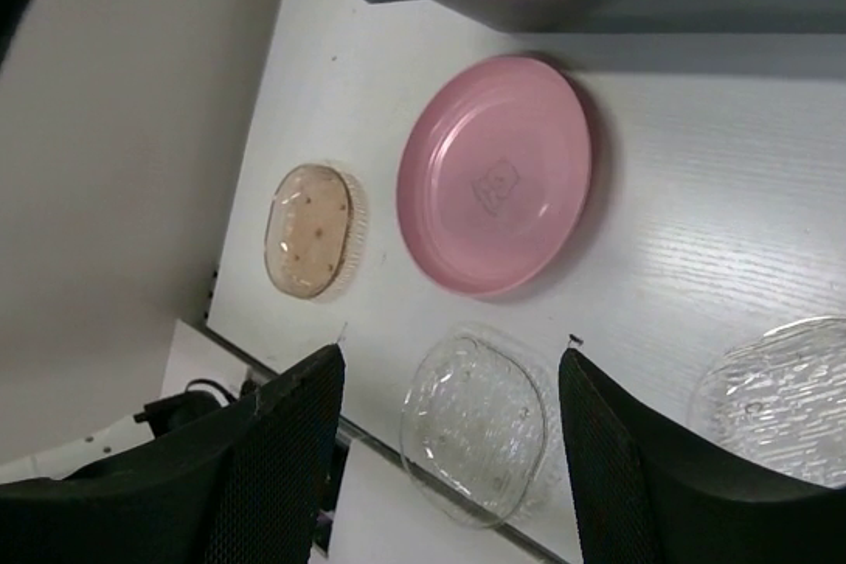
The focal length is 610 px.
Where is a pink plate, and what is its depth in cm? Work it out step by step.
Location: (495, 163)
Endpoints: (494, 58), (494, 292)
Apparent size = 292 - 58 = 234 px
Real size ~ 19.7 cm
Depth = focal length * real size / apparent size = 610 * 19.7 / 234 = 51.4 cm
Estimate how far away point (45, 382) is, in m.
0.738
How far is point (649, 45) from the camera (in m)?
0.441
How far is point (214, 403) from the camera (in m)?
0.581
